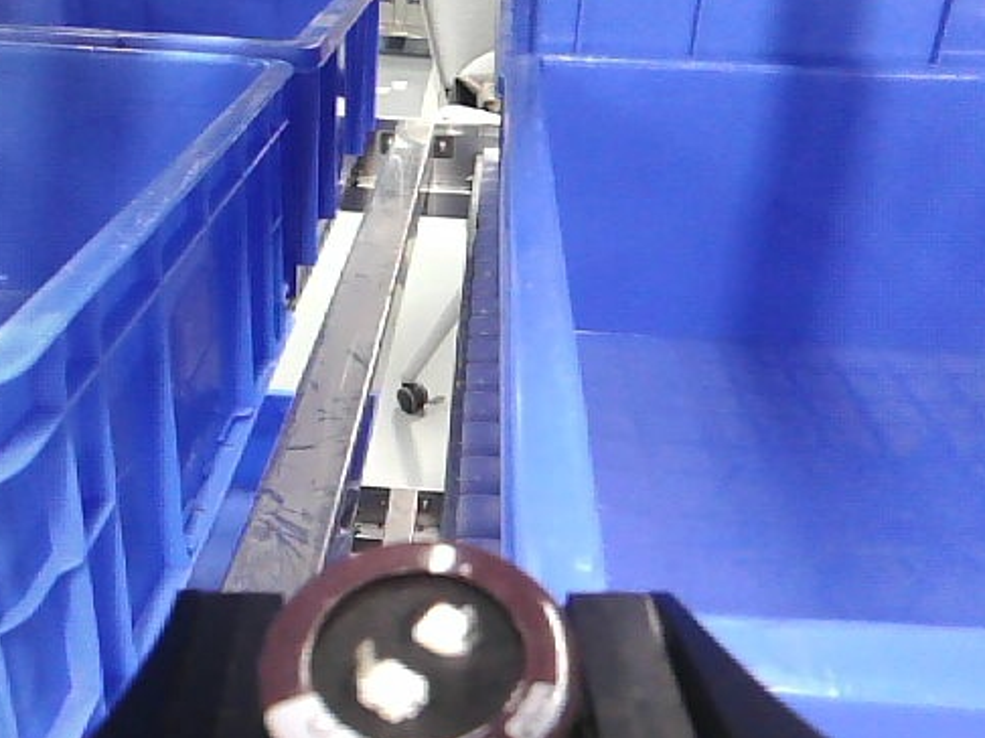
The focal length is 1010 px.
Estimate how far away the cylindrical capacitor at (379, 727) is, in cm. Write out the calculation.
Real span ≈ 2.7 cm
Edges: (268, 727), (570, 727)
Apparent span = 570 − 268 = 302 px
Depth = focal length × real span ÷ apparent span = 1010 × 2.7 ÷ 302 = 9.0 cm
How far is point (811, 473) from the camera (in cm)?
48.6
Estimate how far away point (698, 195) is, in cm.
57.0
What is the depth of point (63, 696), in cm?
31.8
